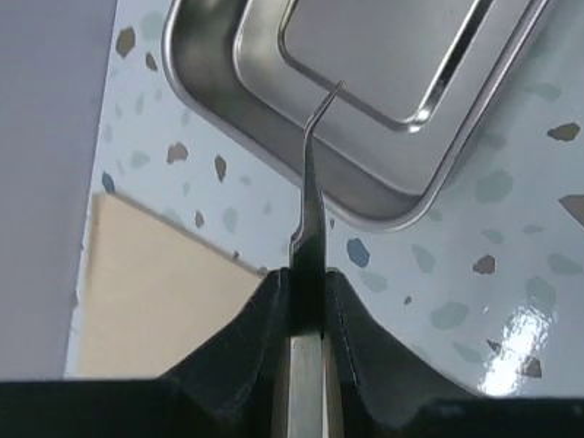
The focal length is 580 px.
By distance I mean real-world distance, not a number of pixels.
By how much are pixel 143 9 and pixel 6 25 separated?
0.078 meters

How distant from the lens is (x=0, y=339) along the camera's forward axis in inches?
15.89

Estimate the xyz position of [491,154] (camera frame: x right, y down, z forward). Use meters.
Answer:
(0.088, -0.029, 0.249)

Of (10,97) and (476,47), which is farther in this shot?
(10,97)

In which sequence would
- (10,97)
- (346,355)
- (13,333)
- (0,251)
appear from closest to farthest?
1. (346,355)
2. (10,97)
3. (0,251)
4. (13,333)

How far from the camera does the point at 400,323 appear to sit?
0.947ft

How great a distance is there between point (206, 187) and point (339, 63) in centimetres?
11.5

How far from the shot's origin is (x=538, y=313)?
24.9 centimetres

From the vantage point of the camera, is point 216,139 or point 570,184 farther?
point 216,139

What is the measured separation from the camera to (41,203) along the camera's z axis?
0.382m

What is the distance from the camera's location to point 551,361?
0.249m

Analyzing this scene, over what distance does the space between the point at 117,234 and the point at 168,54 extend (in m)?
0.156

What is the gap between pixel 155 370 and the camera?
0.400 meters

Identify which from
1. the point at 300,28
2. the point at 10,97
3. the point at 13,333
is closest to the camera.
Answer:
the point at 300,28

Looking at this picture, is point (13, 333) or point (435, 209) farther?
point (13, 333)

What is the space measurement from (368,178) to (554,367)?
12.0cm

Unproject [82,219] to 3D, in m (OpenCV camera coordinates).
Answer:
(-0.149, 0.001, 0.414)

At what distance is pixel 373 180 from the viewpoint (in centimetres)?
28.0

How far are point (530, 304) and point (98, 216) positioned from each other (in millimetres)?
288

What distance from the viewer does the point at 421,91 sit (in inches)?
10.34

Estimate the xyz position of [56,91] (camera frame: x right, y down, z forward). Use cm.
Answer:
(-14.4, -7.8, 35.6)

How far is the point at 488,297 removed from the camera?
261 millimetres

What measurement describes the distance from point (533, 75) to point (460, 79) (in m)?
0.031
